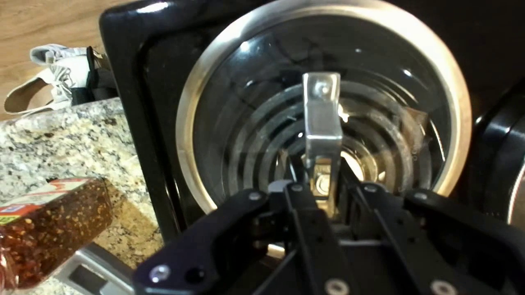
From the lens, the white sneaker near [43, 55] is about 1.11 metres away.
